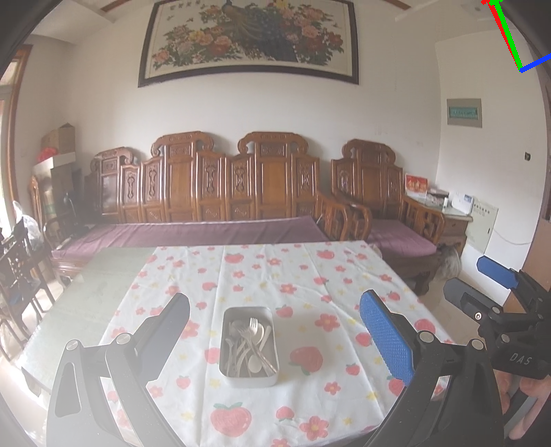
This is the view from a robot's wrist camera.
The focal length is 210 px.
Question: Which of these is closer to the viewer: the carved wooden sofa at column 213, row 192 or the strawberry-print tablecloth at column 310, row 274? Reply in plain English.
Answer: Of the carved wooden sofa at column 213, row 192 and the strawberry-print tablecloth at column 310, row 274, the one in front from the camera's view is the strawberry-print tablecloth.

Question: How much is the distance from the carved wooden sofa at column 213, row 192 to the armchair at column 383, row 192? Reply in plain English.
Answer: The carved wooden sofa at column 213, row 192 and the armchair at column 383, row 192 are 136 cm apart.

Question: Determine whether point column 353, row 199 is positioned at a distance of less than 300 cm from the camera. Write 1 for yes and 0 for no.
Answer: 1

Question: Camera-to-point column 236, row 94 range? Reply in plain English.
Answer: In this image, the depth of point column 236, row 94 is roughly 131 cm.

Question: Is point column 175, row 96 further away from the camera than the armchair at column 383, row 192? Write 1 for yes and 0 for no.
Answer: 0

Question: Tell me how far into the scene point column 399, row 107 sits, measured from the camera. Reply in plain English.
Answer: Looking through the camera, point column 399, row 107 is about 141 cm away.

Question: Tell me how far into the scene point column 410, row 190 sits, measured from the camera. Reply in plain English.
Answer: The camera is separated from point column 410, row 190 by 161 cm.

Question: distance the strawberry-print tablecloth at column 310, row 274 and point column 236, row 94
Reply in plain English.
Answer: The strawberry-print tablecloth at column 310, row 274 and point column 236, row 94 are 138 cm apart.

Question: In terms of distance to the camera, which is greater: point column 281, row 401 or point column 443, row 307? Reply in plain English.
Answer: Between point column 443, row 307 and point column 281, row 401, the one that lies farther from the camera is point column 443, row 307.

